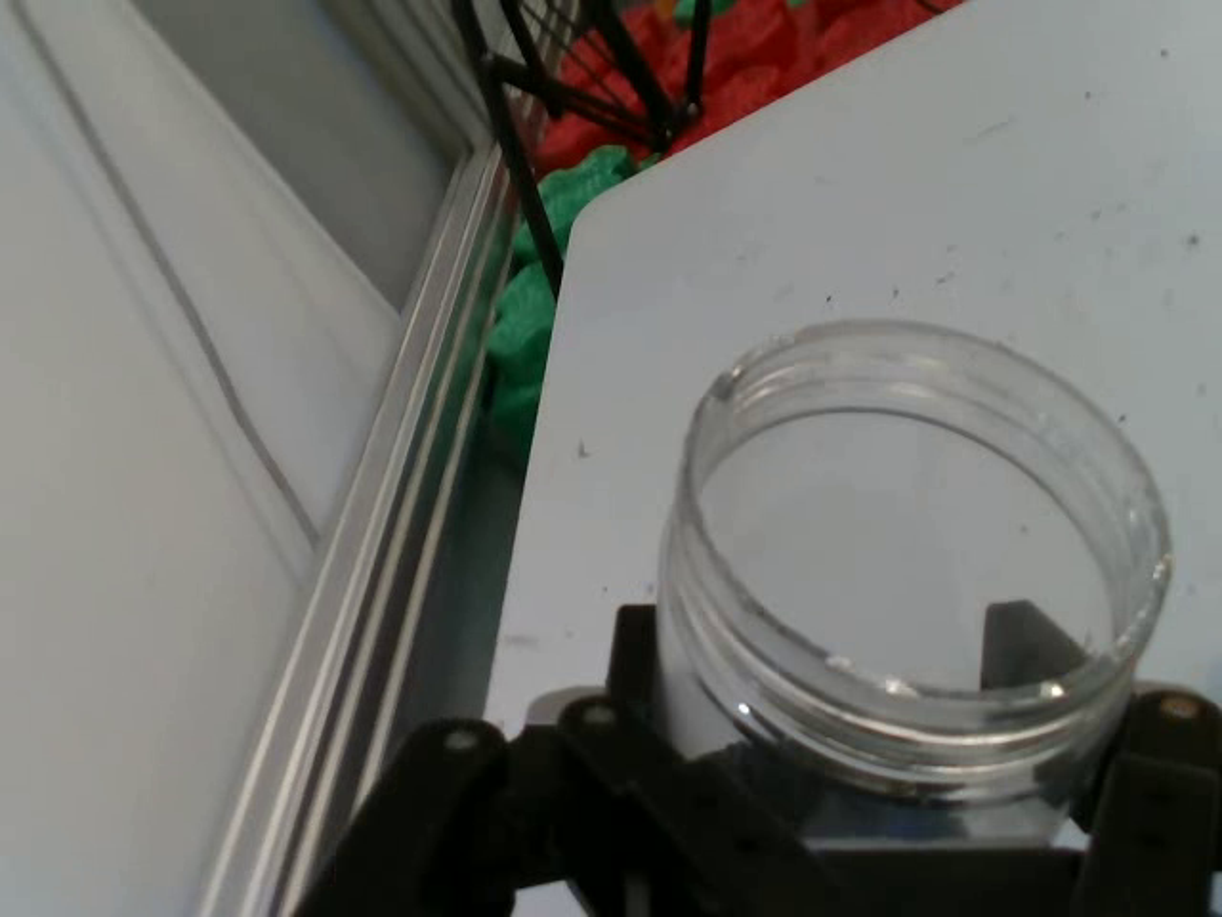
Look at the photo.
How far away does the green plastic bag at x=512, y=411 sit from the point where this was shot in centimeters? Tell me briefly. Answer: Its depth is about 90.8 centimeters.
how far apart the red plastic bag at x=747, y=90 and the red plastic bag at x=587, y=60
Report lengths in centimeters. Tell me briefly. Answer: Roughly 30.8 centimeters in a straight line.
